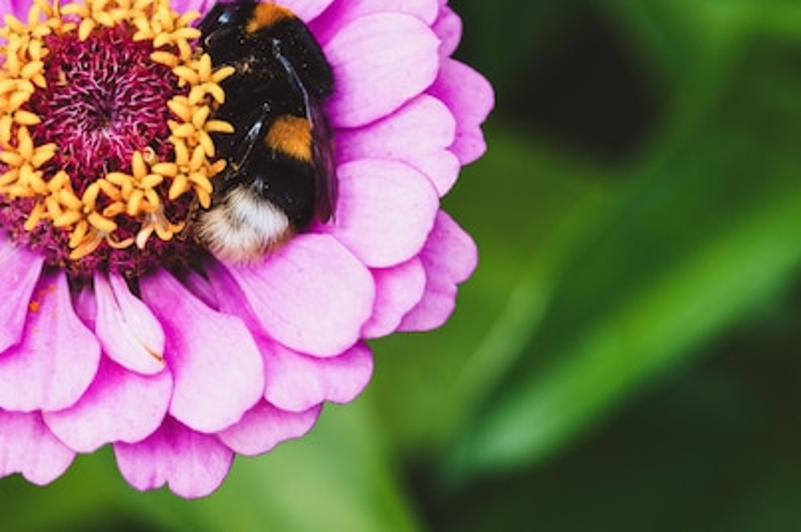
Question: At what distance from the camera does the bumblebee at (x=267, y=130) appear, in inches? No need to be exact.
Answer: around 7 inches

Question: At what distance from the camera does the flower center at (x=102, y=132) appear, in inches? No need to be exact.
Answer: around 7 inches

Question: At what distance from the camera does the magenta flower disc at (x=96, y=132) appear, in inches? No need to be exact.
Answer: around 7 inches

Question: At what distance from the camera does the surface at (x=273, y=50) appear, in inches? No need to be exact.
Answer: around 7 inches

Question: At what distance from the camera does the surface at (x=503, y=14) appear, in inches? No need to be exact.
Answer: around 11 inches

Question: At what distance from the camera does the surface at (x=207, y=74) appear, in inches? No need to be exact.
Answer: around 7 inches

